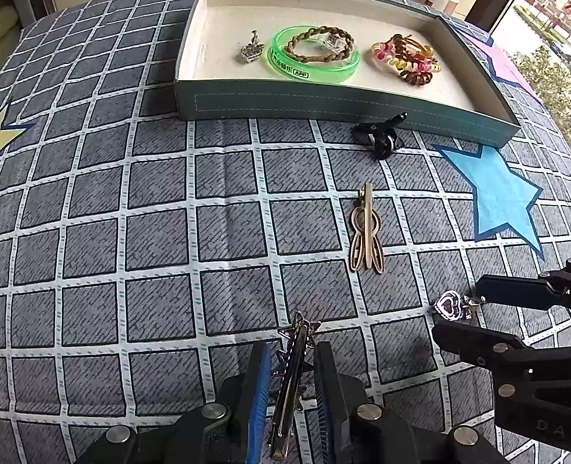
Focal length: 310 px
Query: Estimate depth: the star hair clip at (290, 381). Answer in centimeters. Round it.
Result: Approximately 11cm.
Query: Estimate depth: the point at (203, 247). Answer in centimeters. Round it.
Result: Approximately 17cm.
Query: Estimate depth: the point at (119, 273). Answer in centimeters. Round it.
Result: Approximately 15cm.
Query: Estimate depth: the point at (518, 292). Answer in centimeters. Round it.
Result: Approximately 15cm.
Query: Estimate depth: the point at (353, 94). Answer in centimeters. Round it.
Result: Approximately 20cm.
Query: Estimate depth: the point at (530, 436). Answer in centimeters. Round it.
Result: Approximately 7cm.
